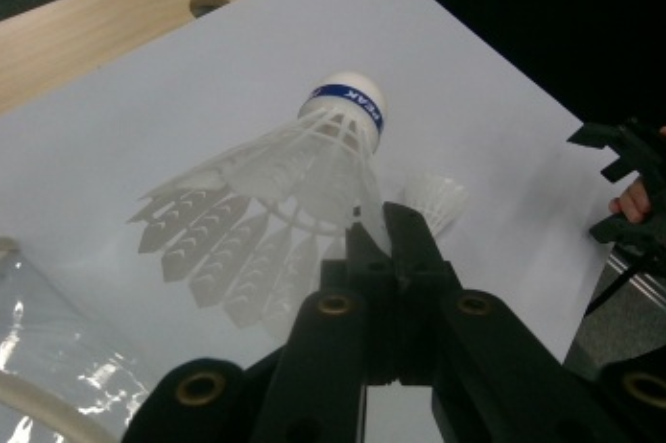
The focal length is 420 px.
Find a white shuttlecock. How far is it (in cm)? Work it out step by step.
Location: (436, 196)
Edges: (417, 177), (455, 217)
Size in the image = sqrt((455 - 417)^2 + (217 - 177)^2) = 55 px
Physical size: about 5.1 cm
Depth = focal length * physical size / size in the image = 420 * 5.1 / 55 = 38.9 cm
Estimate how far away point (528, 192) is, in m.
0.466
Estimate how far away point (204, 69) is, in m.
0.400
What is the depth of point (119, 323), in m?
0.291
